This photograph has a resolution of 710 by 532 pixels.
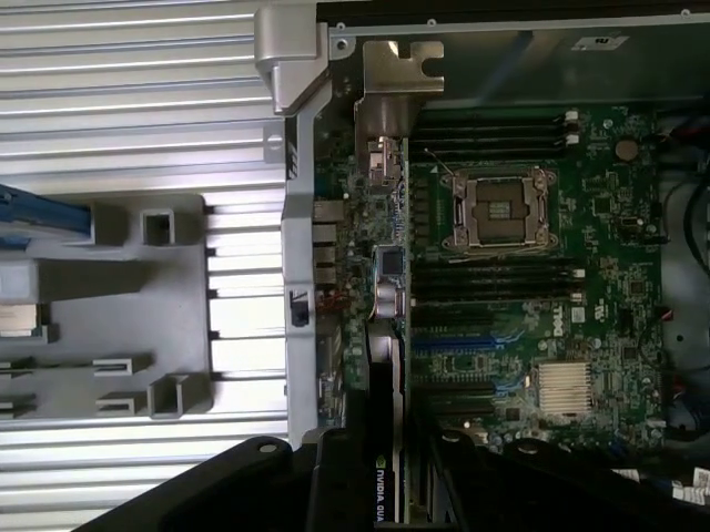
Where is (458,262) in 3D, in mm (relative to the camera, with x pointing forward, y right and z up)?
(384, 90, 7)

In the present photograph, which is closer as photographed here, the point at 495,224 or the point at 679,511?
the point at 679,511

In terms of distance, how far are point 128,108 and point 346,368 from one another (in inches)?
12.60

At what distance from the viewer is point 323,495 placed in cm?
8.6

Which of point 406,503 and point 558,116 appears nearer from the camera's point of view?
point 406,503

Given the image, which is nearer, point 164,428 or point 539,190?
point 539,190

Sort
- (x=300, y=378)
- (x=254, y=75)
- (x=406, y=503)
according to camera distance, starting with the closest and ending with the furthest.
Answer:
(x=406, y=503) → (x=300, y=378) → (x=254, y=75)

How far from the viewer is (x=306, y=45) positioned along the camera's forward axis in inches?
9.41

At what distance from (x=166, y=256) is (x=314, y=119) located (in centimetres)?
22.8

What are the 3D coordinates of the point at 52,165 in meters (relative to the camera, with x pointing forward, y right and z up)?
(0.416, -0.291, 0.101)

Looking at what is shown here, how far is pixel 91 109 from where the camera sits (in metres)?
0.414

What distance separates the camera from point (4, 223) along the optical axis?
29.5cm

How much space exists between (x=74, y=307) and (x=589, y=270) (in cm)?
47.3

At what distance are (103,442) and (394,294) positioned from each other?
0.395 metres

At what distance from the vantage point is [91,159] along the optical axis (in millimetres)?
415

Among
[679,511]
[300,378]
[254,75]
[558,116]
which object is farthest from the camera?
[254,75]

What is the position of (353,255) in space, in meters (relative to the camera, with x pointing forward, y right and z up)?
(0.386, -0.002, 0.013)

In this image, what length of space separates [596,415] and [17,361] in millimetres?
528

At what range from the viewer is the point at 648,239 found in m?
0.383

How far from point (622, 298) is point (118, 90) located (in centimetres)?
50.5

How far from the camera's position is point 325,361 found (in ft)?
0.904

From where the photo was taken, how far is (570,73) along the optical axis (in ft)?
1.059

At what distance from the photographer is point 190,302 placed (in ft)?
1.343
